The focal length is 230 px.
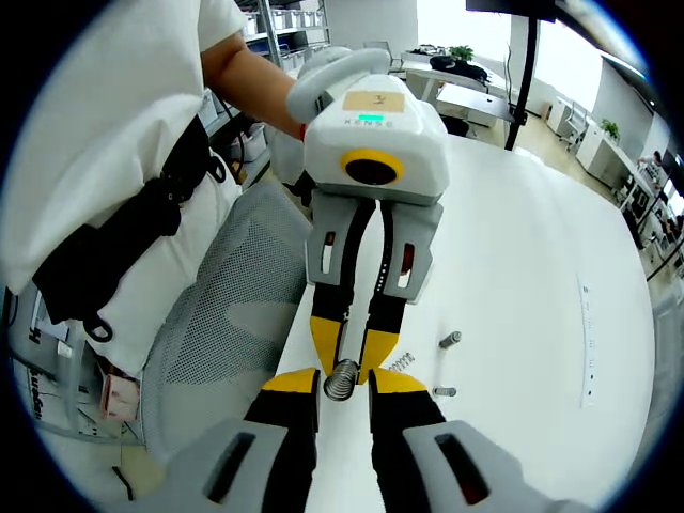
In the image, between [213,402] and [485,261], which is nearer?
[213,402]

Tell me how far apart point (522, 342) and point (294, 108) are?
414 mm

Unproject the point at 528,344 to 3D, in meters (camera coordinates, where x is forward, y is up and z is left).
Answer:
(0.264, -0.131, -0.300)

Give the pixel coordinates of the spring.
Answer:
[342, 378]

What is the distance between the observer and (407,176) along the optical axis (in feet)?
0.309

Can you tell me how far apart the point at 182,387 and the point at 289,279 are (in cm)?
24.0

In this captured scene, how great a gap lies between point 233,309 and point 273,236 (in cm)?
12.5

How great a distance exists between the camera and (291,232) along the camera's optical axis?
0.358 meters

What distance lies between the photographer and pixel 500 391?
0.784ft

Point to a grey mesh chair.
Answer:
(215, 310)

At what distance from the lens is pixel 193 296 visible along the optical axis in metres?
0.240

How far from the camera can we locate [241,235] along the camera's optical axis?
295mm

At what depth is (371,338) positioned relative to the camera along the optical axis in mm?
136

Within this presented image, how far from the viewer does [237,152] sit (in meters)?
1.489

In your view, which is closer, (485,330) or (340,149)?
(340,149)

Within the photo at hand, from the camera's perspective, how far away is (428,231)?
131 millimetres

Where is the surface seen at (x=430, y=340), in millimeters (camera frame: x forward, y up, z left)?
(298, -108, -121)

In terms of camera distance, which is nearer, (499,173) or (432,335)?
(432,335)

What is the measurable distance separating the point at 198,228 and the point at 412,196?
202mm
